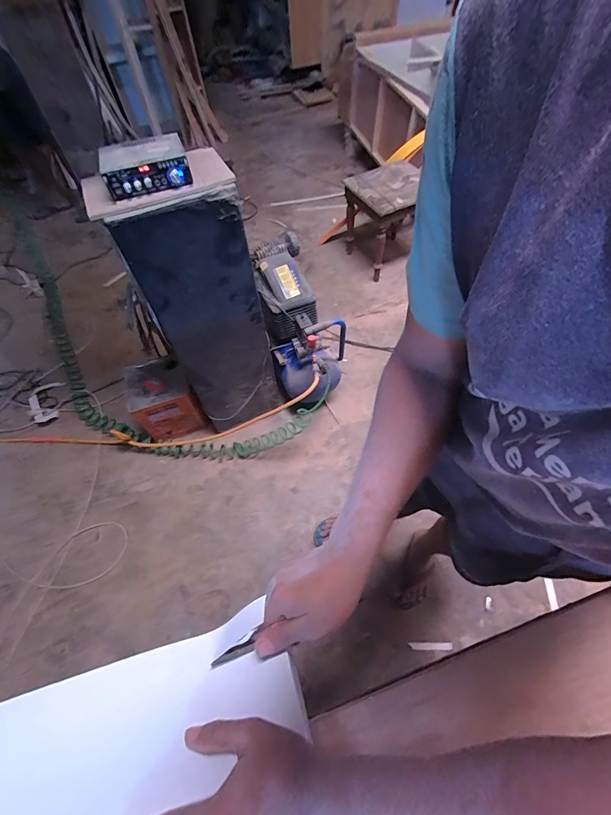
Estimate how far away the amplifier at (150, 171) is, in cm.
79.3
